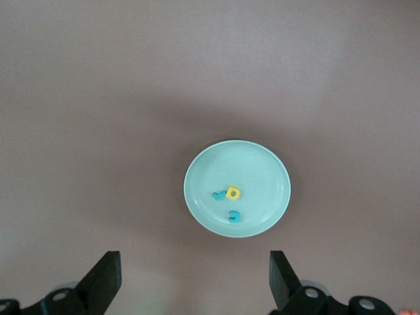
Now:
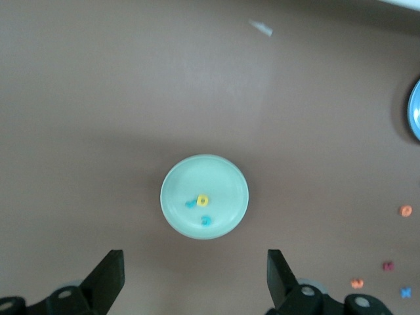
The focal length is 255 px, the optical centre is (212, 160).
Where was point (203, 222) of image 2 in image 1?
[231, 218]
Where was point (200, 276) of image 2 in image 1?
[220, 274]
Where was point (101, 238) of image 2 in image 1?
[116, 218]
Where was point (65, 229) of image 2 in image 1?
[80, 203]
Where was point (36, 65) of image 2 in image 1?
[52, 11]
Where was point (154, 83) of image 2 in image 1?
[189, 43]
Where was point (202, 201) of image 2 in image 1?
[232, 194]
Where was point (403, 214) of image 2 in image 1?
out of view
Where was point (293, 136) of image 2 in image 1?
[359, 127]
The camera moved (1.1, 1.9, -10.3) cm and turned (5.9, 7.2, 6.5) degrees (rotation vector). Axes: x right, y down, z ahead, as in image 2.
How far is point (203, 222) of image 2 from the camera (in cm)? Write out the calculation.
Same point in image 1: (231, 218)
Lens distortion: small
With the camera's turn undone = (231, 218) rotated by (-5.9, -7.2, -6.5) degrees = (207, 245)
Shift in y = 245 - 222 = 23 px
Pixels from centre = 245 - 160 = 85 px
Depth = (focal length · move down - pixels from centre · move ahead) / shift = (255 · 1.9 - 85 · (-10.3)) / 23 = (484.5 - (-875.5)) / 23 = 1360 / 23 = 59.1 cm
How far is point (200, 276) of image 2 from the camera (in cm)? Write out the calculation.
Same point in image 1: (220, 274)
Lens distortion: small
With the camera's turn undone = (220, 274) rotated by (-5.9, -7.2, -6.5) degrees = (203, 307)
Shift in y = 307 - 276 = 31 px
Pixels from centre = 307 - 160 = 147 px
Depth = (focal length · move down - pixels from centre · move ahead) / shift = (255 · 1.9 - 147 · (-10.3)) / 31 = (484.5 - (-1514.1)) / 31 = 1998.6 / 31 = 64.5 cm
